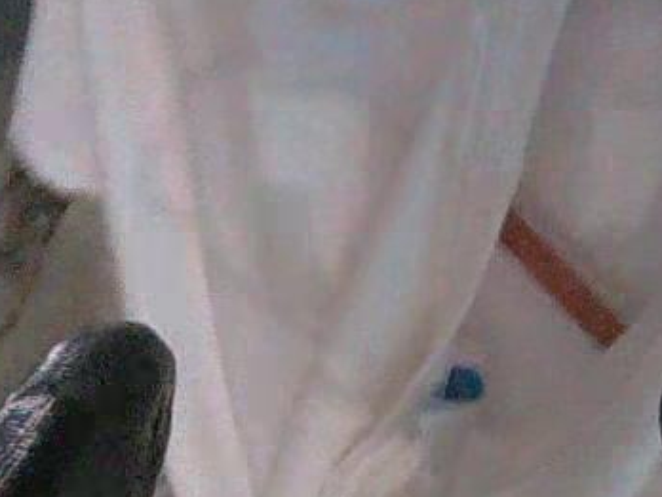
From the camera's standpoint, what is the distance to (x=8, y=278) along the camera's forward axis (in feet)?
3.249

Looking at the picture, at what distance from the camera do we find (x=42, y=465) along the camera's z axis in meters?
0.068

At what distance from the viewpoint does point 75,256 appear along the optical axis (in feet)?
3.381

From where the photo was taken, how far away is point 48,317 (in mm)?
959

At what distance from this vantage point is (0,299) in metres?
0.967

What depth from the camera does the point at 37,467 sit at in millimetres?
67

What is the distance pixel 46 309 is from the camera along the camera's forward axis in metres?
0.967

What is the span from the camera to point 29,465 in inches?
2.64
